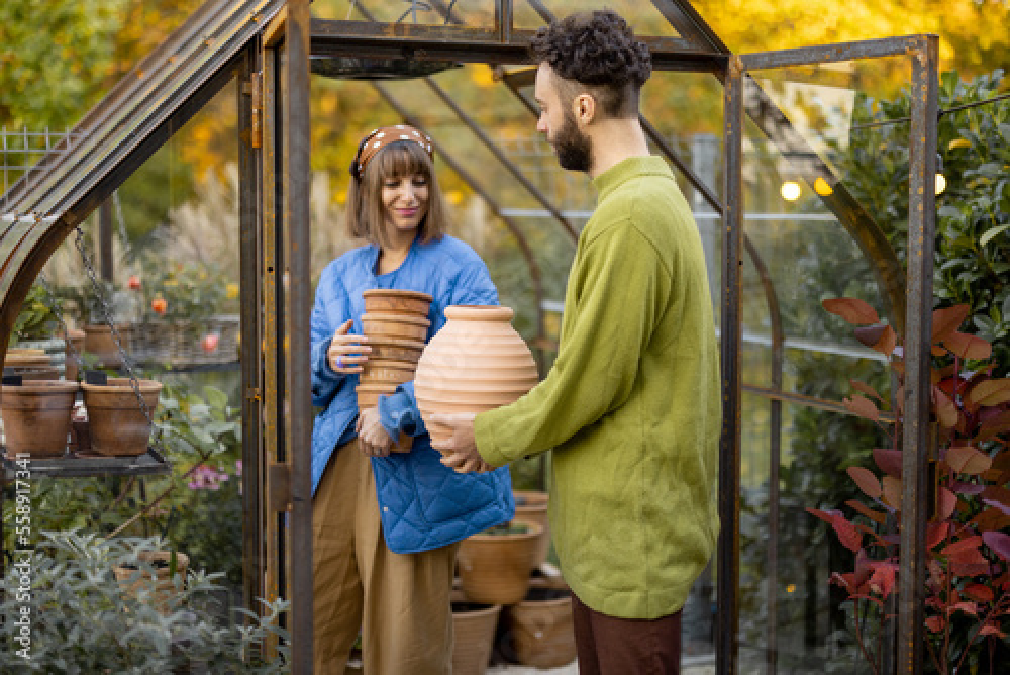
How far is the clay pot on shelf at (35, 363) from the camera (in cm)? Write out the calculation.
Edge pixels: (3, 370), (59, 371)
True size ~ 13.7 cm
Apparent size = sqrt((59 - 3)**2 + (371 - 370)**2) = 56 px
Focal length ~ 1130 px
Depth = focal length * true size / apparent size = 1130 * 13.7 / 56 = 276.4 cm
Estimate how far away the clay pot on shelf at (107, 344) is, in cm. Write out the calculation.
Edge pixels: (84, 346), (129, 346)
True size ~ 11.8 cm
Apparent size = 129 - 84 = 45 px
Depth = focal length * true size / apparent size = 1130 * 11.8 / 45 = 296.3 cm
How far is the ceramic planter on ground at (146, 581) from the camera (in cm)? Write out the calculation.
Edge pixels: (113, 571), (187, 571)
True size ~ 16.1 cm
Apparent size = 187 - 113 = 74 px
Depth = focal length * true size / apparent size = 1130 * 16.1 / 74 = 245.9 cm
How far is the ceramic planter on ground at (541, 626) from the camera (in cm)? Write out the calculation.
Edge pixels: (538, 583), (539, 669)
True size ~ 32.3 cm
Apparent size = sqrt((539 - 538)**2 + (669 - 583)**2) = 86 px
Depth = focal length * true size / apparent size = 1130 * 32.3 / 86 = 424.4 cm
